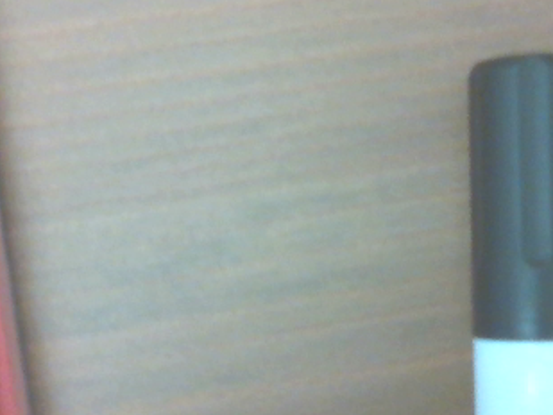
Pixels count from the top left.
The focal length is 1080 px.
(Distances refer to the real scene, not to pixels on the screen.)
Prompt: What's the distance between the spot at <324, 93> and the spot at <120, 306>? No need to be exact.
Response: Measured point to point, the spot at <324, 93> and the spot at <120, 306> are 42 mm apart.

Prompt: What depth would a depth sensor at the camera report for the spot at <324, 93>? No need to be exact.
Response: The distance from the camera to the spot at <324, 93> is 156 mm.

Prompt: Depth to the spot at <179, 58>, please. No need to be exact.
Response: The distance from the camera to the spot at <179, 58> is 156 mm.

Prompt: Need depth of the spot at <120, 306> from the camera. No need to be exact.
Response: The camera sees the spot at <120, 306> at a depth of 156 mm.

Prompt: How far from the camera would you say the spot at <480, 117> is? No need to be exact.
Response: The depth of the spot at <480, 117> is 141 mm.

